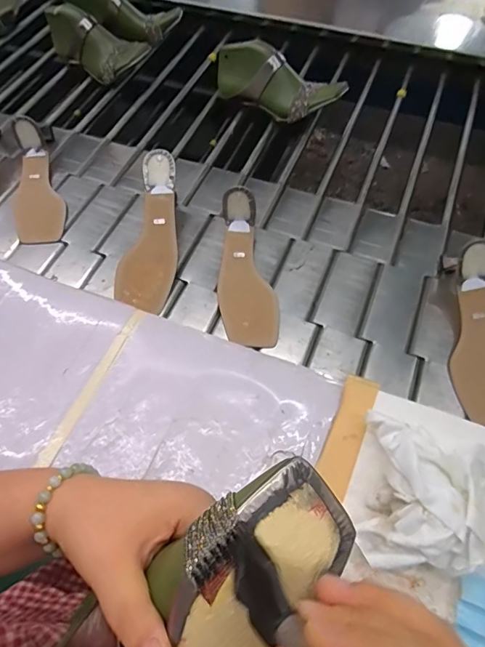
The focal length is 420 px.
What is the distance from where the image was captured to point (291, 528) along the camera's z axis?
0.690 ft

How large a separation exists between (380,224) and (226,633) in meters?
0.554

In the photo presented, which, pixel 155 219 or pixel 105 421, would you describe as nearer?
pixel 105 421

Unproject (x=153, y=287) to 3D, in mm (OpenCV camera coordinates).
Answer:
(-118, -48, 562)

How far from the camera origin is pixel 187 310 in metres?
0.555

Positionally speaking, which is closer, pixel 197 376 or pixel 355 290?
pixel 197 376

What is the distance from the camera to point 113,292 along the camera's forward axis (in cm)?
56.4

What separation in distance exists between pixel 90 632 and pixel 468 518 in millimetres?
279

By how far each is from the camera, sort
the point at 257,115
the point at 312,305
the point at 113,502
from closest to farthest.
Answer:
the point at 113,502 → the point at 312,305 → the point at 257,115

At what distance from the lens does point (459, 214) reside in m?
0.845

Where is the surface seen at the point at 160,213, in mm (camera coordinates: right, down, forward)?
(-112, -151, 581)

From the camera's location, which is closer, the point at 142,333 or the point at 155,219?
the point at 142,333

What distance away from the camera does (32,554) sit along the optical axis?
27.3cm

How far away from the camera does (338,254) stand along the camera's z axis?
0.598m

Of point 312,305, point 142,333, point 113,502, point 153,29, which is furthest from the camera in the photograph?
point 153,29

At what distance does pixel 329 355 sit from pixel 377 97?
63.8cm

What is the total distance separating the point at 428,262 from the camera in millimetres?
592

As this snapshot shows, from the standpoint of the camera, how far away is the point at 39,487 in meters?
0.261

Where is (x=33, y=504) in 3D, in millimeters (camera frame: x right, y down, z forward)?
(-126, 109, 254)

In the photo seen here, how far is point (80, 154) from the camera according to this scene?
0.714 meters

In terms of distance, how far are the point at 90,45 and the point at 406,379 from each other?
803 mm

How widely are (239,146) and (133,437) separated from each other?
2.637 feet

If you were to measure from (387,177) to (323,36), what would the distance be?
0.308 metres
